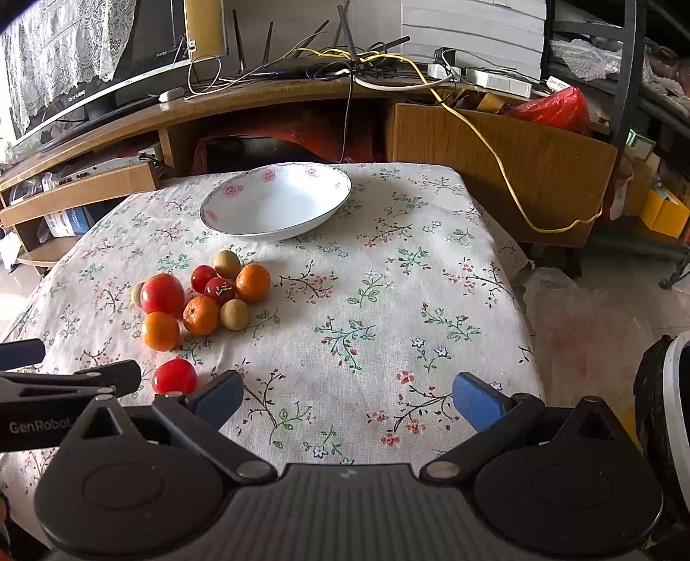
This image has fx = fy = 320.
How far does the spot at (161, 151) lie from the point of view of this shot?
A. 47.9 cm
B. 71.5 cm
A
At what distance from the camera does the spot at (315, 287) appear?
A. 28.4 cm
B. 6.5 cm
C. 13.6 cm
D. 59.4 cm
A
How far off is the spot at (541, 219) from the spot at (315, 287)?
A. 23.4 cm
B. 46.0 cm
B
